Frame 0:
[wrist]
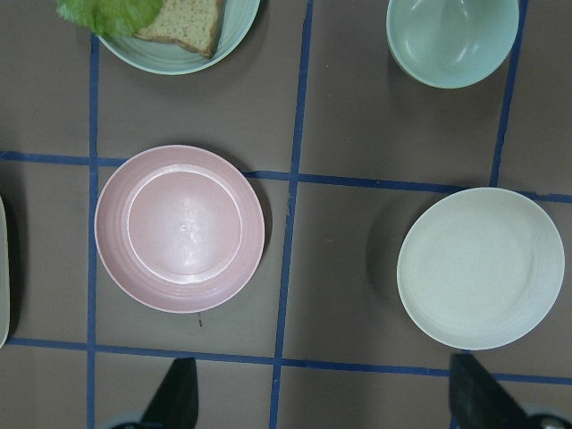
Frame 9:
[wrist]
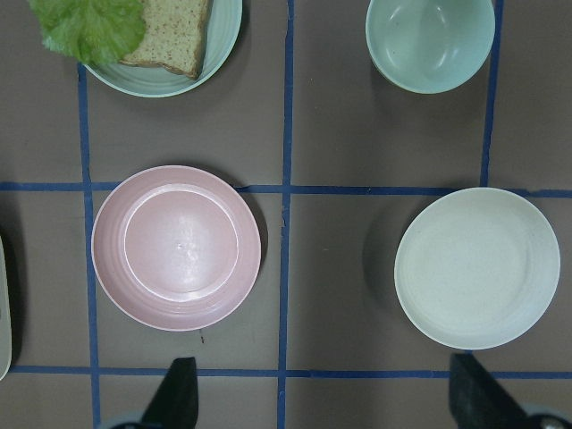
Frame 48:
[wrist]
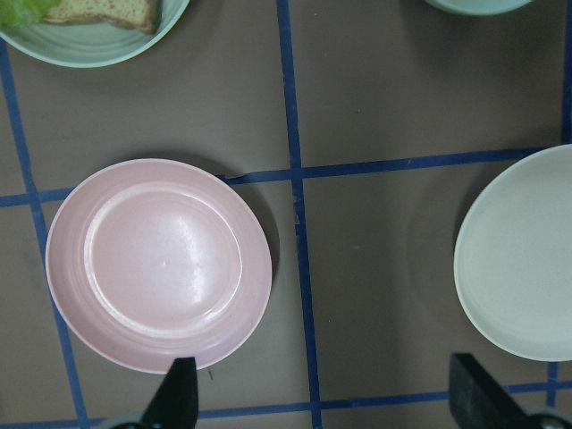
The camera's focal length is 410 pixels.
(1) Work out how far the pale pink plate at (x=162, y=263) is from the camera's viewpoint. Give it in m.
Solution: Roughly 0.391 m.
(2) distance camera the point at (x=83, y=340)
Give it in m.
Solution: Roughly 0.383 m.
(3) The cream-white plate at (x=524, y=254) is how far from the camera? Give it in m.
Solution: Roughly 0.384 m.
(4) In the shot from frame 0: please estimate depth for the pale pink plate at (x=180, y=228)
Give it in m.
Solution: Roughly 0.508 m.
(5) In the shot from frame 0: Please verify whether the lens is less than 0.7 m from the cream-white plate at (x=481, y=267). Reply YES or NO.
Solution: YES.
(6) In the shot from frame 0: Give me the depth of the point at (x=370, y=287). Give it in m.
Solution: Roughly 0.524 m.
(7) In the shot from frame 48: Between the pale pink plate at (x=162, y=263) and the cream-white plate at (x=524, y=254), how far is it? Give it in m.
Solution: Roughly 0.338 m.
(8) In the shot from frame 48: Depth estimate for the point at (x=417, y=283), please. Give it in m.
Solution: Roughly 0.399 m.
